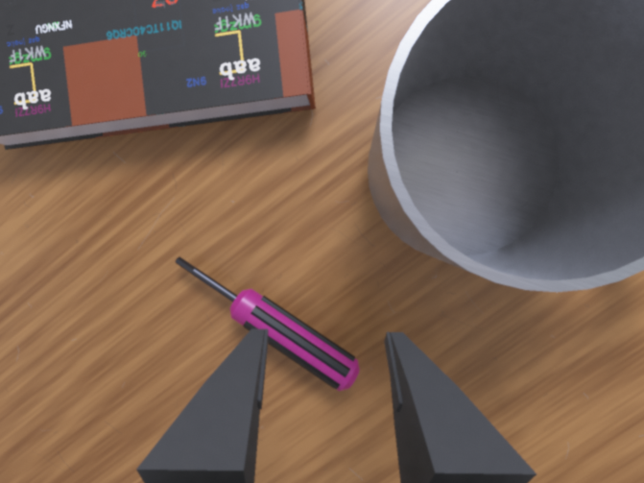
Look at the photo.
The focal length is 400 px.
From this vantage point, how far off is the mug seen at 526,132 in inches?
7.2 inches
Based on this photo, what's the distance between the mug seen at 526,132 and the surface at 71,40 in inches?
8.3 inches
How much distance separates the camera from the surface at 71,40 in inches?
7.0 inches
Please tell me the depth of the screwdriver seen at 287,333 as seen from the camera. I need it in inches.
7.2 inches
